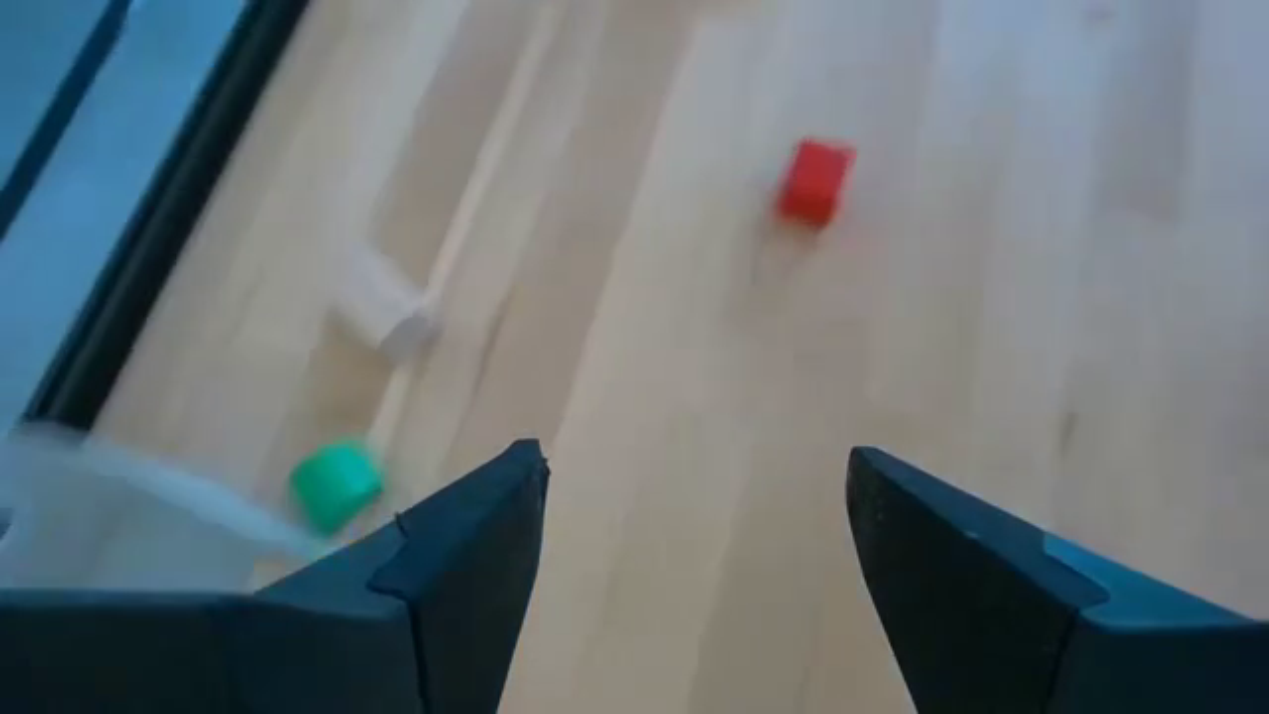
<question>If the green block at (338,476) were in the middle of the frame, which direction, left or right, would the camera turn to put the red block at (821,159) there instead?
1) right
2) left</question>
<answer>1</answer>
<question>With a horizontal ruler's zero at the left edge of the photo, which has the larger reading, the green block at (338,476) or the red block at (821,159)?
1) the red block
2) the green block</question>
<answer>1</answer>
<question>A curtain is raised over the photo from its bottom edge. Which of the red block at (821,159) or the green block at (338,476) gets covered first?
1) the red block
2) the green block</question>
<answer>2</answer>
